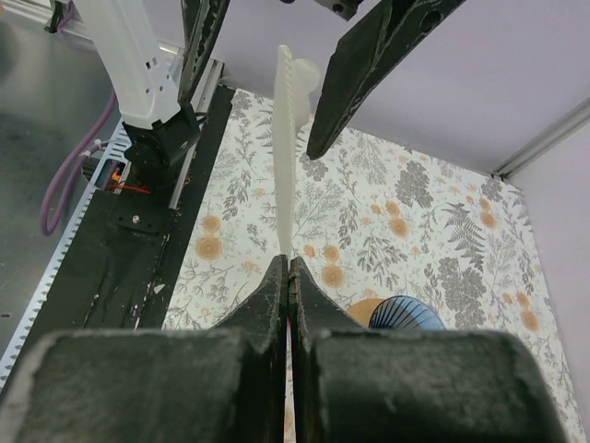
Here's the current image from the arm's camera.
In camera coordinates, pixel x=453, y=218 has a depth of 74.1cm.
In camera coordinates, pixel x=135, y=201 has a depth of 52.7cm.
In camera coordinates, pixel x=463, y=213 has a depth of 75.7cm.
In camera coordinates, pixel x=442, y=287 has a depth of 64.8cm.
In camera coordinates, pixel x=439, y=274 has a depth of 65.9cm.
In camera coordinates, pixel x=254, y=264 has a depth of 55.4cm.
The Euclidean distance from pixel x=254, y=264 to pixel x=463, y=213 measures 47.1cm.
